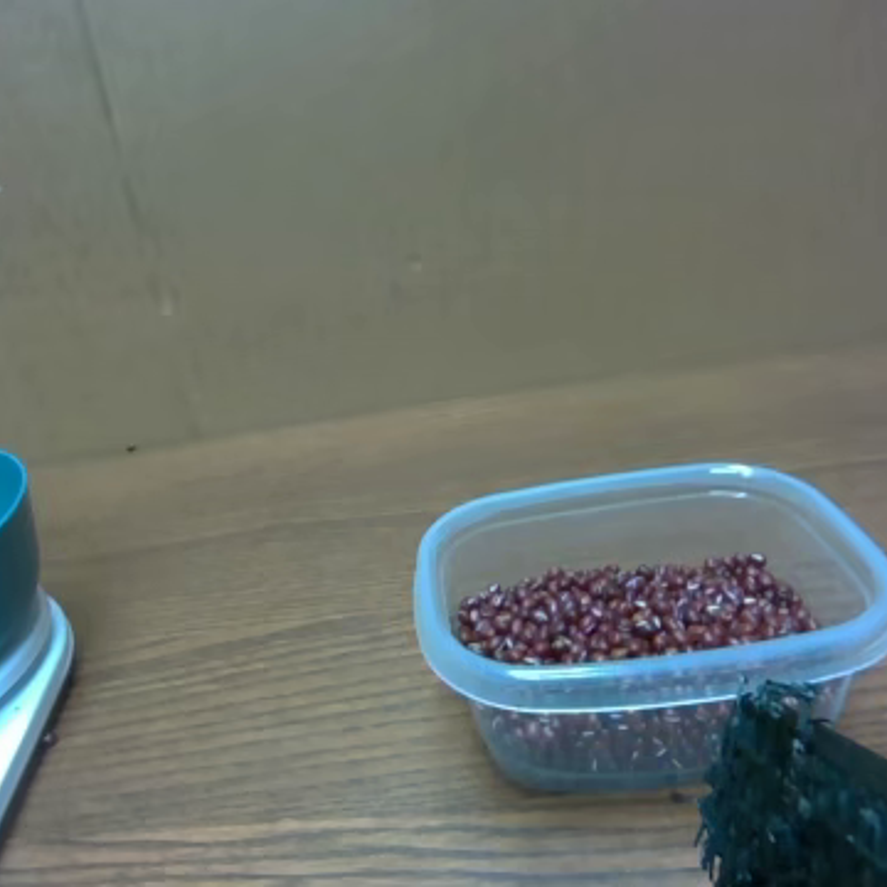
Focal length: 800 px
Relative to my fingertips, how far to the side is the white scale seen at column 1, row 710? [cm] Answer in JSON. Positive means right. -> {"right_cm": -15.1}
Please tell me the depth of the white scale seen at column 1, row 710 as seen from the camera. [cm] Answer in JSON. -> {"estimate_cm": 35.6}
